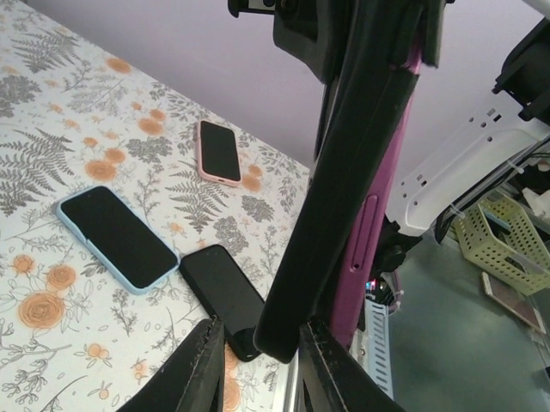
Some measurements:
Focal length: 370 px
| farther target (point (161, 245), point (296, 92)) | point (296, 92) |
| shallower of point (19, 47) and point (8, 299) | point (8, 299) |
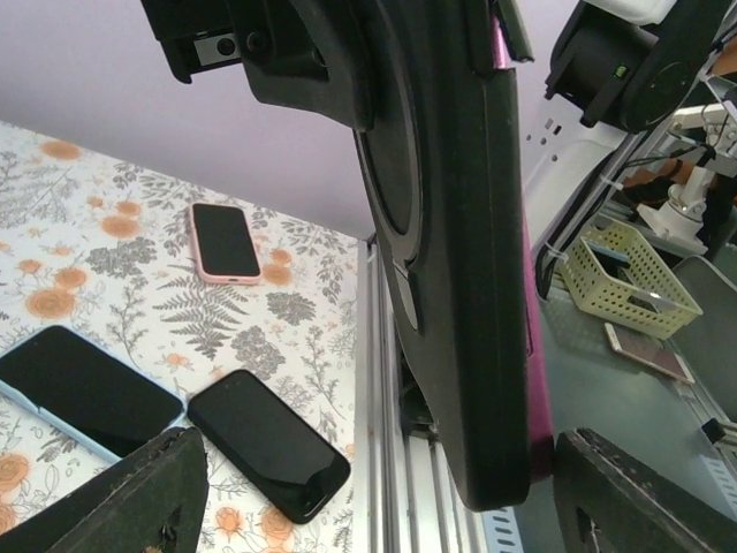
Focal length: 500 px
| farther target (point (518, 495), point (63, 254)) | point (63, 254) |
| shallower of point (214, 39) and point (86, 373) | point (214, 39) |
